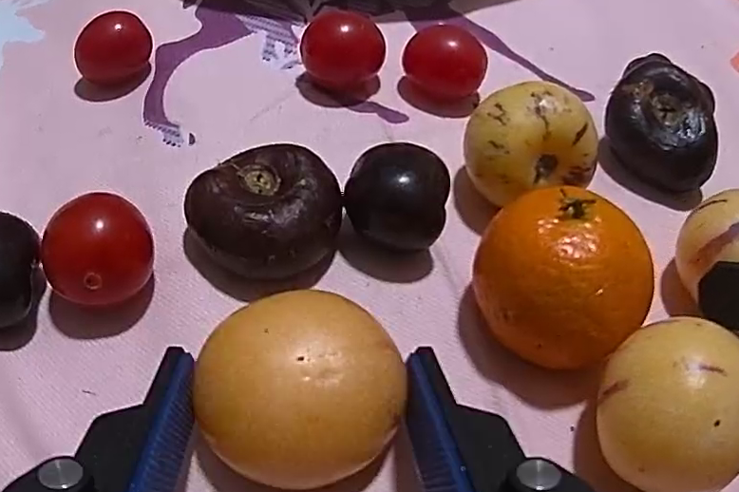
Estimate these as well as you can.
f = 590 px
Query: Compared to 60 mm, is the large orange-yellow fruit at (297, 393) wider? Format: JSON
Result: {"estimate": false}
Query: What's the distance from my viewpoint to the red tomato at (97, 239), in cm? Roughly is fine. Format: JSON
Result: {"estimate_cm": 14}
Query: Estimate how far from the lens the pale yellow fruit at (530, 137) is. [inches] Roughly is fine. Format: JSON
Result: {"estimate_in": 6}
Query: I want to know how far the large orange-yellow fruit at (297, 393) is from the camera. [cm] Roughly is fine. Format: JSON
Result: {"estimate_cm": 10}
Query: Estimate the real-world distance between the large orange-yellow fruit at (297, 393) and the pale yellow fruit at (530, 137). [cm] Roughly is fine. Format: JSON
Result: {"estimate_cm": 10}
